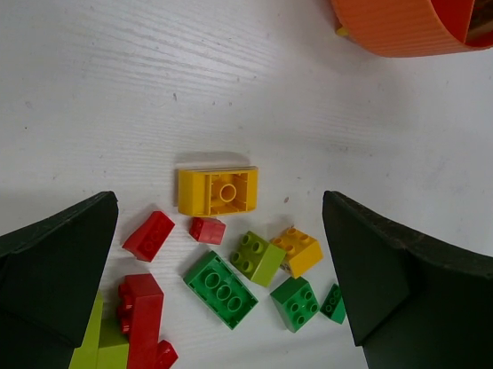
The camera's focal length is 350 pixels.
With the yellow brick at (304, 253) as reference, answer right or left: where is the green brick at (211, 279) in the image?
left

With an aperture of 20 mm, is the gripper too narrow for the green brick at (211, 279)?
yes

